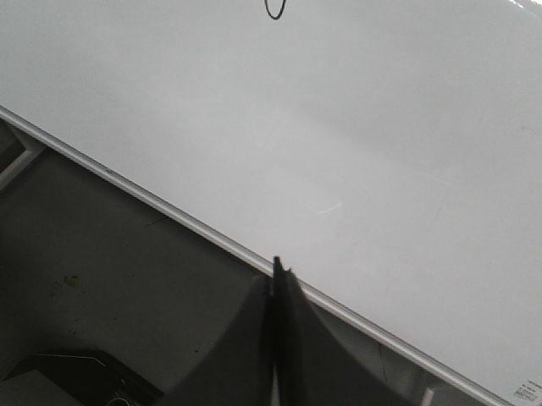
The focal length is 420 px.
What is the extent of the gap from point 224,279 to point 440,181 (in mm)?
905

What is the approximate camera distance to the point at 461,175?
35.1cm

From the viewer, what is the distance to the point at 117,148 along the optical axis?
1.645 feet

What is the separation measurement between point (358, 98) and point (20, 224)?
1201 mm

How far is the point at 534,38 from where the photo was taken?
29.2 cm

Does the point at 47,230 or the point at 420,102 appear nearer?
the point at 420,102

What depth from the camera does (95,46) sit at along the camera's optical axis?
455 mm

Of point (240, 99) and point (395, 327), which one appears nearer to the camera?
point (240, 99)

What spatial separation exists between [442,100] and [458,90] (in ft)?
0.043

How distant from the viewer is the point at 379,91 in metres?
0.351

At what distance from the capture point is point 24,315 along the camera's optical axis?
111.2 cm

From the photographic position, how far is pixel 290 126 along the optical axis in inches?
15.70

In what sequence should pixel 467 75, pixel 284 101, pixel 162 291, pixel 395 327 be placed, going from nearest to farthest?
pixel 467 75, pixel 284 101, pixel 395 327, pixel 162 291

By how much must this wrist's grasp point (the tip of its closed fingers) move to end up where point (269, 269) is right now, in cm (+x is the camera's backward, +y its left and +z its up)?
(-36.3, 0.1, -5.6)

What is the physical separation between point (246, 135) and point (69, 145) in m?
0.254

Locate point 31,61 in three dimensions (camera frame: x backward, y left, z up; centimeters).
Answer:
(-50.1, 28.2, 15.7)

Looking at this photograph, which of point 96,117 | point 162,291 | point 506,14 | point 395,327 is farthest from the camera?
point 162,291

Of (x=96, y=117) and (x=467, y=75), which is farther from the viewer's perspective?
(x=96, y=117)

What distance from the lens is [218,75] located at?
41.0 centimetres

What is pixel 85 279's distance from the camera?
1.169 metres

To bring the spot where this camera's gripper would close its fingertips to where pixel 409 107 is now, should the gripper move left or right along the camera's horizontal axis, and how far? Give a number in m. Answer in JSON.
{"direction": "right", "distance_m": 0.113}

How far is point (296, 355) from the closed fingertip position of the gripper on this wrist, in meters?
0.042

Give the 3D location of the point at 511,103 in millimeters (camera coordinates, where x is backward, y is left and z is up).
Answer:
(-315, -182, 67)

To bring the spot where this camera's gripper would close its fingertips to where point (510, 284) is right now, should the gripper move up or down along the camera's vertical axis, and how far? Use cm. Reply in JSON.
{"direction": "down", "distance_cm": 4.9}

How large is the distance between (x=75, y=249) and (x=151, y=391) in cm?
46.4

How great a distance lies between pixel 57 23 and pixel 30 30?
0.145 feet

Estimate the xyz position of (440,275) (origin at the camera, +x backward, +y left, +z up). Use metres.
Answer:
(-0.397, -0.163, -0.078)
